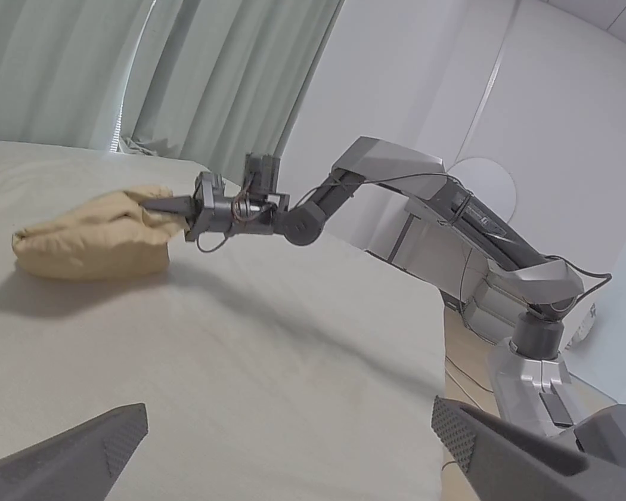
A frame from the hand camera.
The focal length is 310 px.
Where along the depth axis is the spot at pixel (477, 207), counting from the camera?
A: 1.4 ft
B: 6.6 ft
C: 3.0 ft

A

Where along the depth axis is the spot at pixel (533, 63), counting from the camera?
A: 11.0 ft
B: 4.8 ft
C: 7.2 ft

C

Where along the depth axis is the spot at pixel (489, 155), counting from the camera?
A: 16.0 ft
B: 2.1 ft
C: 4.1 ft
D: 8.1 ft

D

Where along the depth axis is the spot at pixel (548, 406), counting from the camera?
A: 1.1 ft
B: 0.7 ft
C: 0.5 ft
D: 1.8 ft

A

